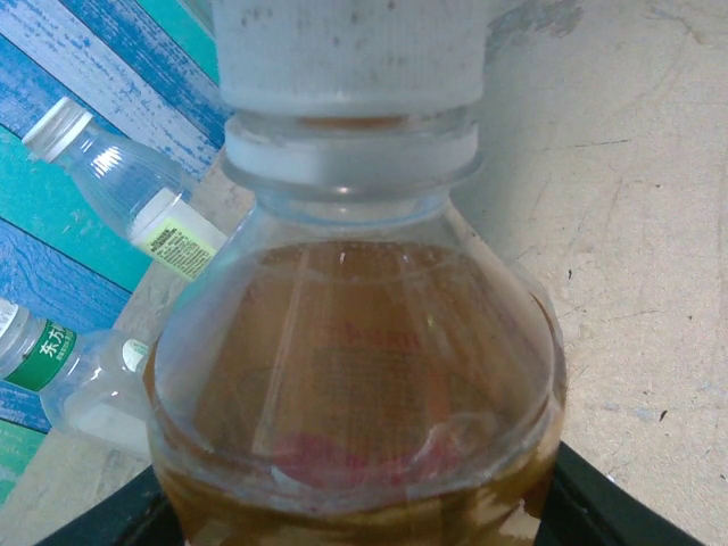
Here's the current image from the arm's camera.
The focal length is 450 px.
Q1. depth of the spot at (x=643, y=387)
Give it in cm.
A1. Roughly 18.4 cm.

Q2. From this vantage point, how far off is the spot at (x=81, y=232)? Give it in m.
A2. Looks like 0.565 m.

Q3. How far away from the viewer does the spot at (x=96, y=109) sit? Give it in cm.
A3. It's about 59.8 cm away.

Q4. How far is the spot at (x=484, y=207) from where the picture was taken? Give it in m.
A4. Depth: 0.298 m.

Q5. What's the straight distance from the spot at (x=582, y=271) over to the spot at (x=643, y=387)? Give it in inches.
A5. ~2.6 in

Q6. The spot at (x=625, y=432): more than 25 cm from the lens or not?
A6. no

